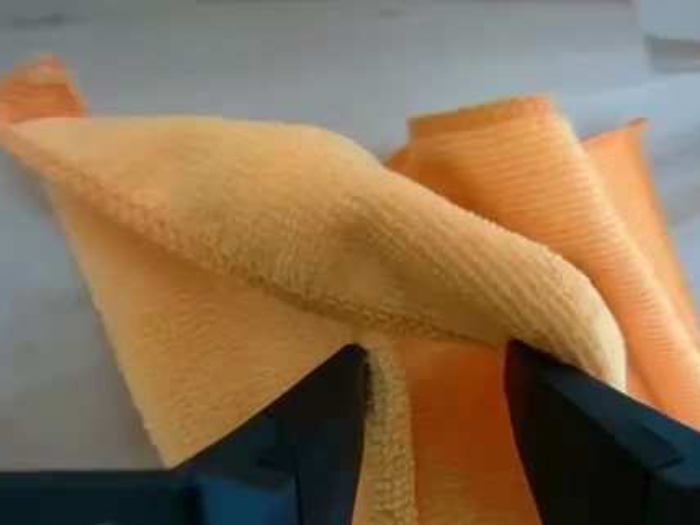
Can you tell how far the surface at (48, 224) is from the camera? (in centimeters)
12.8 centimeters
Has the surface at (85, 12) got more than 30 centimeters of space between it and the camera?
Nope
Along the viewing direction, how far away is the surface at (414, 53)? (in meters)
0.179 meters
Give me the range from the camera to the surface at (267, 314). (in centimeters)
11.3 centimeters
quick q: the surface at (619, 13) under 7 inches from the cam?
Nope
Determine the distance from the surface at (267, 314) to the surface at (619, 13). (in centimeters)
21.9 centimeters
